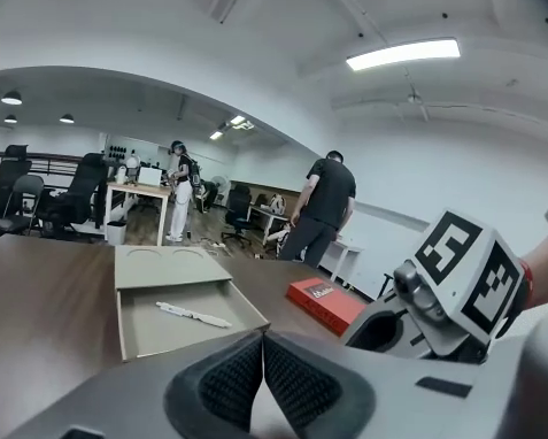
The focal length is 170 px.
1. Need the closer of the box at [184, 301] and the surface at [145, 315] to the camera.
surface at [145, 315]
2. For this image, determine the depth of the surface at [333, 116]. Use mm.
3164
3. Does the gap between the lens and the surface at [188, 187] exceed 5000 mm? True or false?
False
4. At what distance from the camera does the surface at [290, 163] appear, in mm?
4363
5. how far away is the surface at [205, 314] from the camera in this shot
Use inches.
10.7
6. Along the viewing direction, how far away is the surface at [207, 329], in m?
0.238
